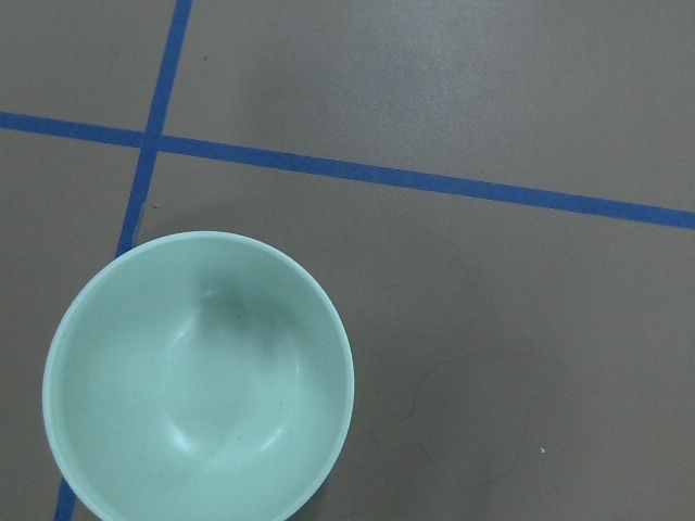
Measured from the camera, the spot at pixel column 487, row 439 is 10.6 inches away.
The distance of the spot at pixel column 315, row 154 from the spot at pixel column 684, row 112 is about 8.6 inches.
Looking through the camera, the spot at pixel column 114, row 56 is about 11.9 inches away.
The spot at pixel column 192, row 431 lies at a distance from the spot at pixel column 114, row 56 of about 8.8 inches.
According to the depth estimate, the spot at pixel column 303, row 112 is 11.6 inches from the camera.
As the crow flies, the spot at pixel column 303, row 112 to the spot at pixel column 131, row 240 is 4.9 inches.
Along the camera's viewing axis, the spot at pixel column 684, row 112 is 11.5 inches out.
